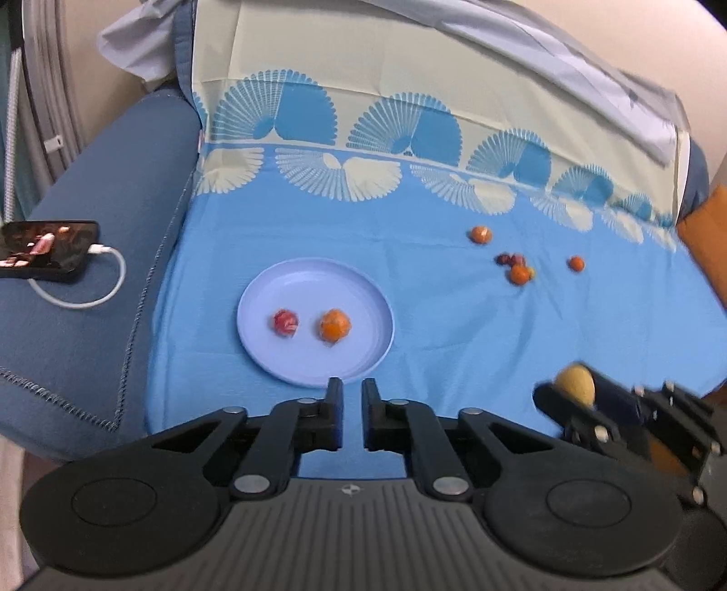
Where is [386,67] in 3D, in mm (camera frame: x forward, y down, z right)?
(584, -495, 68)

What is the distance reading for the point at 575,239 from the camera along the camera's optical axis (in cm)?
70.4

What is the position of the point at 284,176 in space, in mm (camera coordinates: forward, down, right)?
(647, -259, -142)

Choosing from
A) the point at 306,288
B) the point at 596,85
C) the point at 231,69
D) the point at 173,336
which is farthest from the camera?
the point at 596,85

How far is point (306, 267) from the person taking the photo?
1.591 feet

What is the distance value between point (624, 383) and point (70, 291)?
80.2 cm

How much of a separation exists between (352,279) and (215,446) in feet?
1.38

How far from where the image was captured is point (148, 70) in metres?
0.50

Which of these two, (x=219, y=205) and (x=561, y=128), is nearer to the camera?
(x=219, y=205)

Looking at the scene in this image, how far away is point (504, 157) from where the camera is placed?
75.4 cm

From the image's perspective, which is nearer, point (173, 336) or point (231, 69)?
point (173, 336)

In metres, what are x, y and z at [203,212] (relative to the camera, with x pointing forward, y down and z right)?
(0.544, -0.163, -0.268)

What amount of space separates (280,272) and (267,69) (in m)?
0.44

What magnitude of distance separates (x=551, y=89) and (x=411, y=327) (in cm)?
73.2

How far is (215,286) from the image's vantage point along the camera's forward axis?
453 mm

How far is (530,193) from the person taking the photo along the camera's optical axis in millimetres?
791

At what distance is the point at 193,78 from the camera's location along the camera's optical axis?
526mm

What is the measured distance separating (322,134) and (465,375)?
559 mm

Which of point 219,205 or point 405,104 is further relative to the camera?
point 405,104

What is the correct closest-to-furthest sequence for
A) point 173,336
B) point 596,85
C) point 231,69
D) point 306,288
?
point 173,336, point 306,288, point 231,69, point 596,85

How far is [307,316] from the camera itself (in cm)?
44.6

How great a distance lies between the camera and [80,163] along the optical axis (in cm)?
34.3

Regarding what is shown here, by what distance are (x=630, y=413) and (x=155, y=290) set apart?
1.687ft
